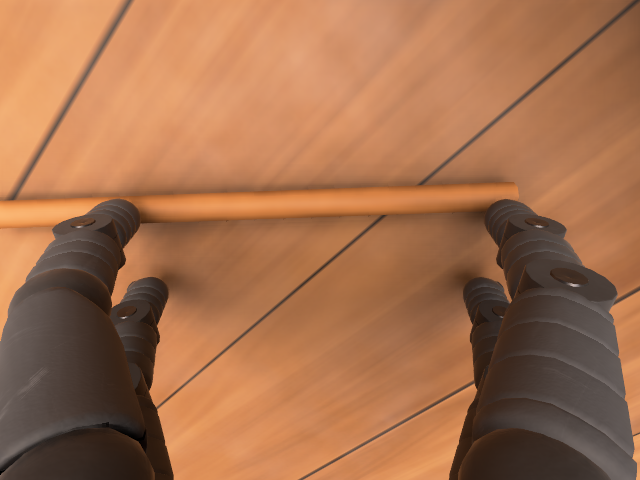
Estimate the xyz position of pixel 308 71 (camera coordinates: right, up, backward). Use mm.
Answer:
(-4, 61, -116)

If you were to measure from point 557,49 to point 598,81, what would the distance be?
0.021 metres

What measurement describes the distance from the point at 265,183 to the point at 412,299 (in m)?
0.093

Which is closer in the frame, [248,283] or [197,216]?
[197,216]

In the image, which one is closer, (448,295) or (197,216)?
(197,216)

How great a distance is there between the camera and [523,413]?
44 mm

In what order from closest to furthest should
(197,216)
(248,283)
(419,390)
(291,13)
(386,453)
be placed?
(291,13), (197,216), (248,283), (419,390), (386,453)

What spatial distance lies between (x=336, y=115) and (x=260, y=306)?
0.099 m

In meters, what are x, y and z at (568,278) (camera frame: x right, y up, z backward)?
(0.056, -0.009, -0.072)

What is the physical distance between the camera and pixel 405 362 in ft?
0.599

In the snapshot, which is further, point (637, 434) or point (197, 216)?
point (637, 434)

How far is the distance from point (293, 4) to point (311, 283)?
0.113 metres

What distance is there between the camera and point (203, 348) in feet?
0.583

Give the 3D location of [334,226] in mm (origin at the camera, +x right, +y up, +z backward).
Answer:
(7, 6, -144)

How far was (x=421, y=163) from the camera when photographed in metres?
0.131

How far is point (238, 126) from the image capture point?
0.124m

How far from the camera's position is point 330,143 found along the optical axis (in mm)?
127

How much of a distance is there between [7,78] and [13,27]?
18 millimetres

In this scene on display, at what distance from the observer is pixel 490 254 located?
0.493 feet

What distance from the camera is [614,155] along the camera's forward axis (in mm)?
129

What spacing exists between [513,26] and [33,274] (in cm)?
16.1

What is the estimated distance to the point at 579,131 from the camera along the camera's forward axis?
12.5 cm

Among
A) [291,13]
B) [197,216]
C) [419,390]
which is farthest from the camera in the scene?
[419,390]
